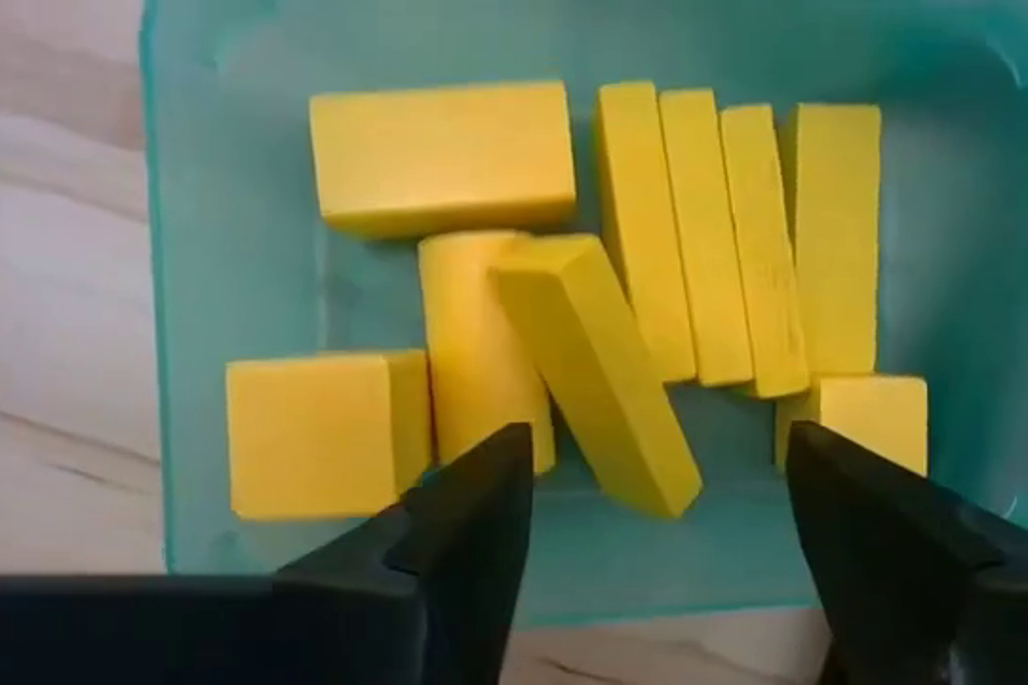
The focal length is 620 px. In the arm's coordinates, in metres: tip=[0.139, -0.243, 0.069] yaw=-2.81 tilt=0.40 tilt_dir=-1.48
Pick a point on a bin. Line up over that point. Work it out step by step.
Bin: at (1011, 362)
Spot straight below the gripper: (628, 430)
Gap right in the image ≈ 0.097 m
Gap up in the image ≈ 0.016 m
Image right, in the arm's axes = (cos(yaw), sin(yaw)) = (cos(-2.81), sin(-2.81)) = (-0.946, -0.326)
Image up, in the arm's axes = (-sin(yaw), cos(yaw)) = (0.326, -0.946)
Move = gap right × image right + gap up × image up = 0.097 × (-0.946, -0.326) + 0.016 × (0.326, -0.946) = (-0.087, -0.047) m
New position = tip + move = (0.139, -0.243) + (-0.087, -0.047) = (0.052, -0.290) m
Distance to move = √((-0.087)² + (-0.047)²) = 0.099 m
Already lined up (within 0.02 m)? 0.099 ≥ 0.02, so no
